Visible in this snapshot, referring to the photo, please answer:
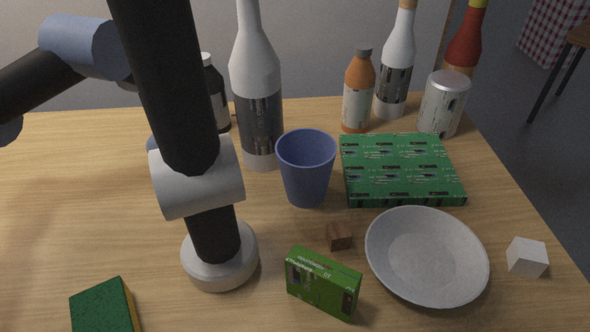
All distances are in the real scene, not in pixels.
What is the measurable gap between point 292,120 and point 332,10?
0.272m

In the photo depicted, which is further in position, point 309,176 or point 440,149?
point 440,149

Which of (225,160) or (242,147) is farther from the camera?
(242,147)

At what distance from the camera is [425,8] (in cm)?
80.7

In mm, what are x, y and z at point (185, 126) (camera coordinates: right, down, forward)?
(-96, -34, 316)

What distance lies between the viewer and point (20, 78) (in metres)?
0.425

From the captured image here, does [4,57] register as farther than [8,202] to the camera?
Yes

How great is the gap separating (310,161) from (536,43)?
2.454m

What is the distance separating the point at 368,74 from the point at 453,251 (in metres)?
0.314

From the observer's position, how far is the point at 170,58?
27.7 cm

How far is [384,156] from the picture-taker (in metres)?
0.616

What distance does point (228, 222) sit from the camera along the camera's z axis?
421 millimetres

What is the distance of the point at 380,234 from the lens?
50.8 cm

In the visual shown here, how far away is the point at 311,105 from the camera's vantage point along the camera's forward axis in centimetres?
77.7

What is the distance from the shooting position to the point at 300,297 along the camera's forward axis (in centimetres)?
44.9

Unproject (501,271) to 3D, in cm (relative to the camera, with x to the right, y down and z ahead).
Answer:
(27.4, 14.0, 47.7)

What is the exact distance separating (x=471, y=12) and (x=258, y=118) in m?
0.401
